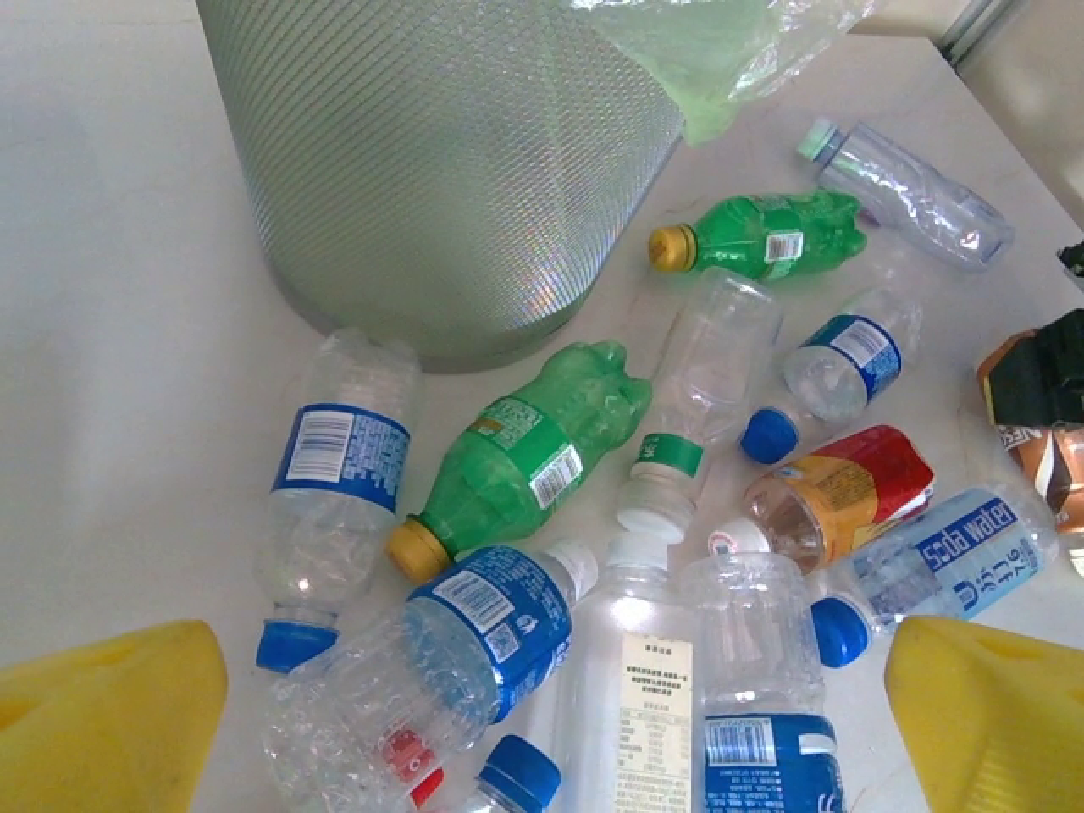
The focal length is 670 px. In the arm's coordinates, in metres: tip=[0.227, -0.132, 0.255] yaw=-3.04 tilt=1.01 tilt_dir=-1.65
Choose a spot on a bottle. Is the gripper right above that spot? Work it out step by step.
Bottle: pixel (336, 483)
Going straight down, the gripper lands at: (424, 741)
Gap right in the picture ≈ -0.045 m
Gap up in the picture ≈ 0.100 m
Picture right, in the arm's axes = (cos(yaw), sin(yaw)) = (cos(-3.04), sin(-3.04)) = (-0.995, -0.101)
Picture up, in the arm's axes = (-sin(yaw), cos(yaw)) = (0.101, -0.995)
Move = gap right × picture right + gap up × picture up = -0.045 × (-0.995, -0.101) + 0.100 × (0.101, -0.995) = (0.055, -0.095) m
Goal = tip + move = (0.227, -0.132) + (0.055, -0.095) = (0.282, -0.227) m
Length of the move = √(0.055² + (-0.095)²) = 0.110 m
Lined up (within 0.02 m)? 0.110 ≥ 0.02, so no
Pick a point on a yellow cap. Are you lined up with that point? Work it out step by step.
Yellow cap: pixel (415, 551)
Going straight down, the gripper lands at: (424, 741)
Gap right in the picture ≈ -0.007 m
Gap up in the picture ≈ 0.078 m
Picture right, in the arm's axes = (cos(yaw), sin(yaw)) = (cos(-3.04), sin(-3.04)) = (-0.995, -0.101)
Picture up, in the arm's axes = (-sin(yaw), cos(yaw)) = (0.101, -0.995)
Move = gap right × picture right + gap up × picture up = -0.007 × (-0.995, -0.101) + 0.078 × (0.101, -0.995) = (0.015, -0.077) m
Goal = tip + move = (0.227, -0.132) + (0.015, -0.077) = (0.242, -0.209) m
Length of the move = √(0.015² + (-0.077)²) = 0.078 m
Lined up (within 0.02 m)? 0.078 ≥ 0.02, so no
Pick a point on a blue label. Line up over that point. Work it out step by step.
Blue label: pixel (505, 600)
Going straight down, the gripper lands at: (424, 741)
Gap right in the picture ≈ 0.028 m
Gap up in the picture ≈ 0.052 m
Picture right, in the arm's axes = (cos(yaw), sin(yaw)) = (cos(-3.04), sin(-3.04)) = (-0.995, -0.101)
Picture up, in the arm's axes = (-sin(yaw), cos(yaw)) = (0.101, -0.995)
Move = gap right × picture right + gap up × picture up = 0.028 × (-0.995, -0.101) + 0.052 × (0.101, -0.995) = (-0.023, -0.055) m
Goal = tip + move = (0.227, -0.132) + (-0.023, -0.055) = (0.204, -0.187) m
Length of the move = √((-0.023)² + (-0.055)²) = 0.060 m
Already lined up (within 0.02 m)? 0.060 ≥ 0.02, so no
